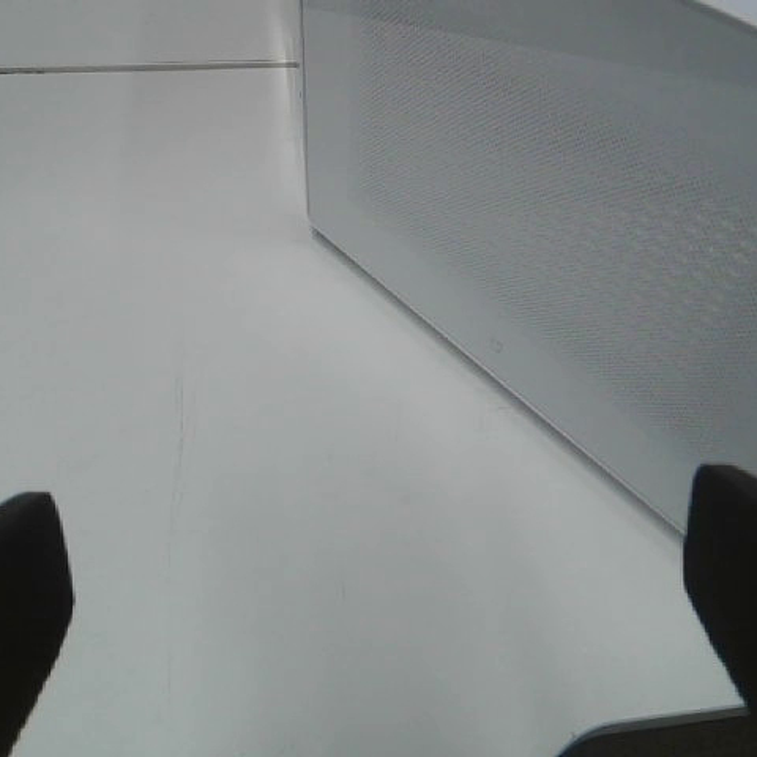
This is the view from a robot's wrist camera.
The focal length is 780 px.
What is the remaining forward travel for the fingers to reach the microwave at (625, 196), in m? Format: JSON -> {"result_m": 0.217}
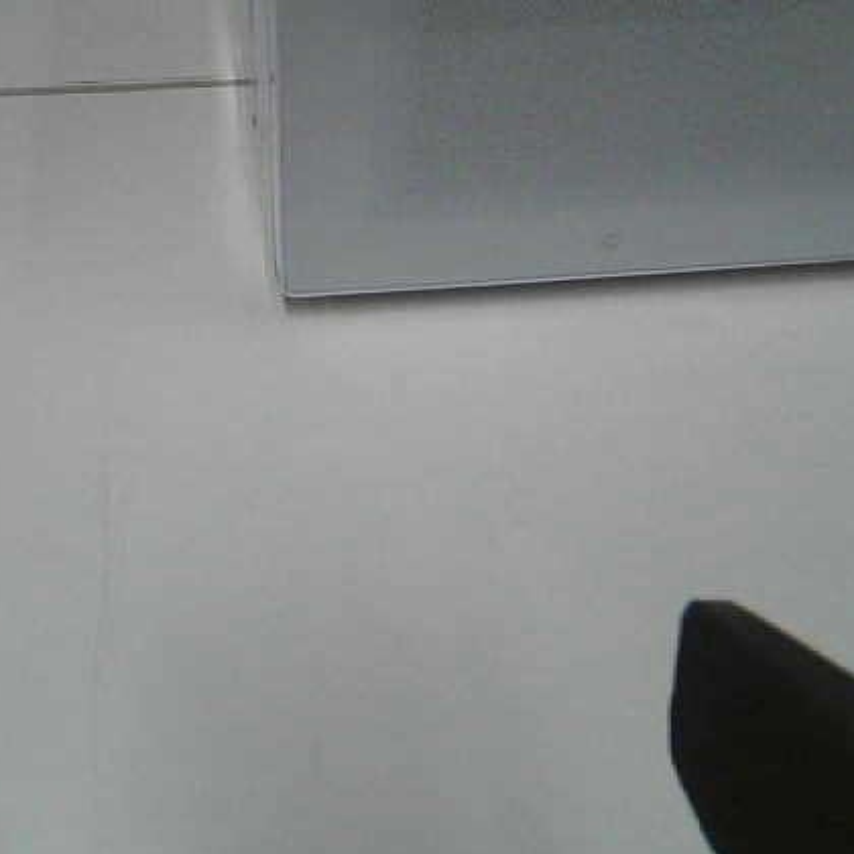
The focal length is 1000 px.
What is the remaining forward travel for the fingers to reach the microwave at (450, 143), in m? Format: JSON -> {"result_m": 0.401}
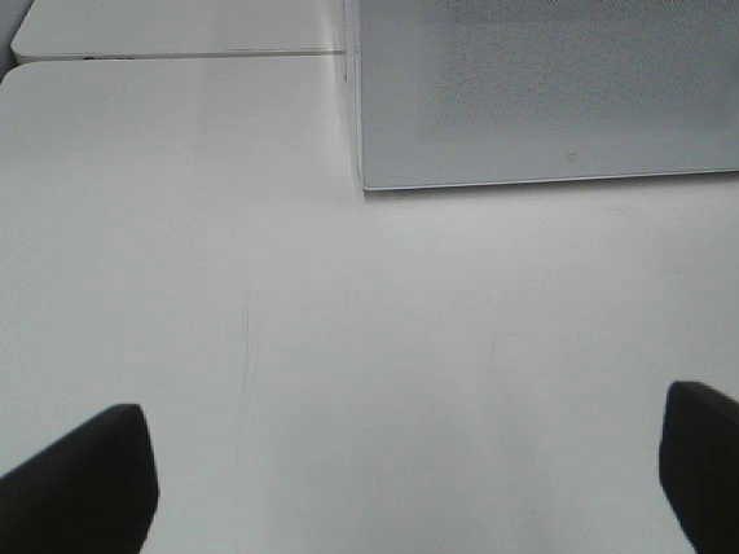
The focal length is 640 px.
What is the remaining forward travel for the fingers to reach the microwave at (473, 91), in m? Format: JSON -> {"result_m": 0.389}
